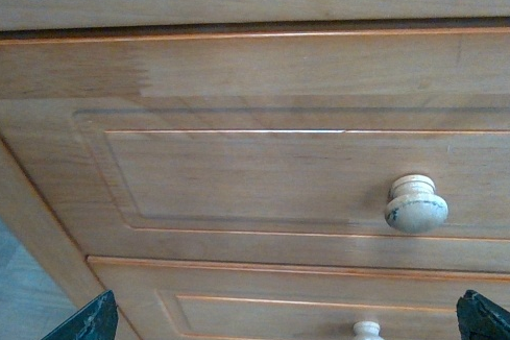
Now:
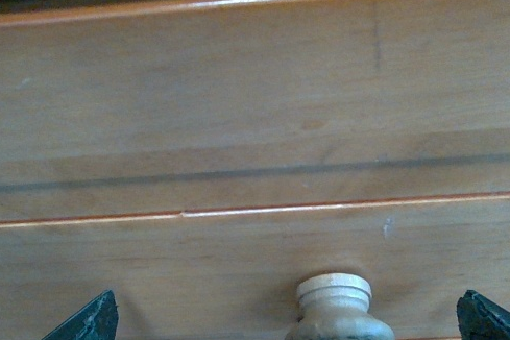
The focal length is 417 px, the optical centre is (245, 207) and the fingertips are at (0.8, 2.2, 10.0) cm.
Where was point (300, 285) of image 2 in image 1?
[395, 182]
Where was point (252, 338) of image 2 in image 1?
[353, 224]
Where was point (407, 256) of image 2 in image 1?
[458, 167]
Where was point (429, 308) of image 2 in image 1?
[466, 208]
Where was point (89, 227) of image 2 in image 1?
[294, 135]
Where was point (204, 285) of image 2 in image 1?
[341, 178]
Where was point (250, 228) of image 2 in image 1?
[378, 142]
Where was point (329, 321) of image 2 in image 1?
[414, 194]
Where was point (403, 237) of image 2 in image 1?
[457, 154]
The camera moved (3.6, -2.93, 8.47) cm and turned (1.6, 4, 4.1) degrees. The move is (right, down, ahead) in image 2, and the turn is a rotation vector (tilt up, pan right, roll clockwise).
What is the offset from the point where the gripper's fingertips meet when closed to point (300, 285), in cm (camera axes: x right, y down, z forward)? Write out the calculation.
In image 1: (395, 182)
Lens distortion: small
Without the rotation = (395, 182) rotated by (-1.6, -4, -4.1) degrees = (361, 185)
Shift in y = 185 - 285 = -100 px
Pixels from centre = 185 - 207 = -22 px
Depth = (focal length × move down - pixels from centre × move ahead) / shift = (417 × (-2.93) - (-22) × 8.47) / (-100) = (-1221.81 - (-186.34)) / (-100) = -1035.47 / (-100) = 10.4 cm
Right of the camera = (x - centre x) × depth / focal length = (300 - 245) × 10.4 / 417 = 1.4 cm
Down from the camera = (y - centre y) × depth / focal length = (285 - 207) × 10.4 / 417 = 1.9 cm
From the fingertips = (right, down, depth) - fingertips = (1.4, 1.9, 10.4) - (0.8, 2.2, 10.0) = (0.6, -0.3, 0.4) cm
If I closed now, would that point be between the fingertips? yes
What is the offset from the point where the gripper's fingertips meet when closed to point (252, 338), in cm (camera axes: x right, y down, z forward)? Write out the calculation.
In image 1: (353, 224)
Lens distortion: small
Without the rotation = (353, 224) rotated by (-1.6, -4, -4.1) degrees = (324, 229)
Shift in y = 229 - 338 = -109 px
Pixels from centre = 229 - 207 = 22 px
Depth = (focal length × move down - pixels from centre × move ahead) / shift = (417 × (-2.93) - 22 × 8.47) / (-109) = (-1221.81 - 186.34) / (-109) = -1408.15 / (-109) = 12.9 cm
Right of the camera = (x - centre x) × depth / focal length = (252 - 245) × 12.9 / 417 = 0.2 cm
Down from the camera = (y - centre y) × depth / focal length = (338 - 207) × 12.9 / 417 = 4.1 cm
From the fingertips = (right, down, depth) - fingertips = (0.2, 4.1, 12.9) - (0.8, 2.2, 10.0) = (-0.6, 1.9, 2.9) cm
If I closed now, would that point be between the fingertips? no
